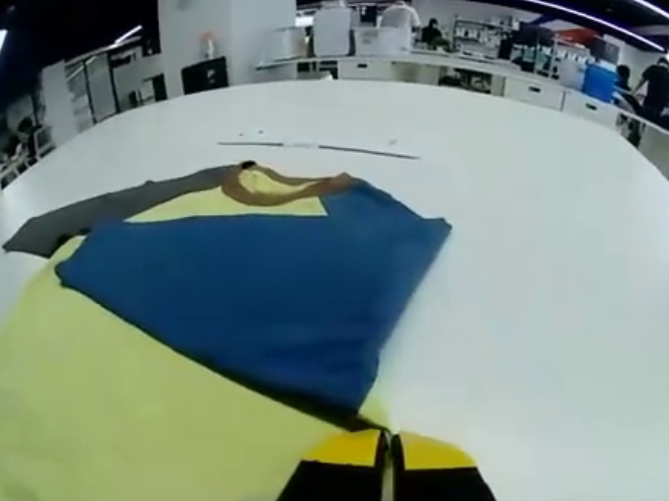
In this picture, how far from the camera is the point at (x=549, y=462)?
The distance from the camera to the point at (x=549, y=462) is 89 mm.

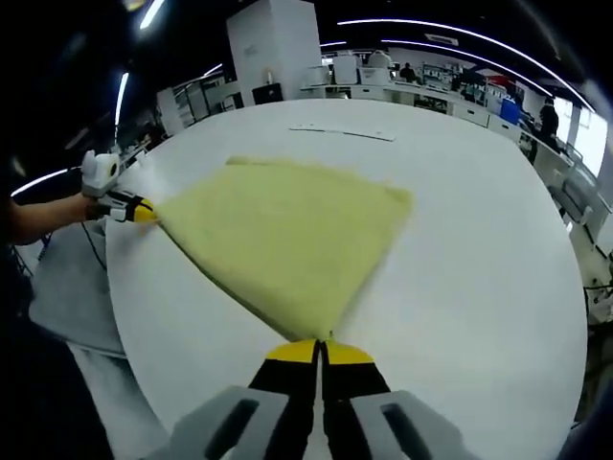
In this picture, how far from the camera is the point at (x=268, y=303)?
The distance from the camera to the point at (x=268, y=303) is 154 mm.

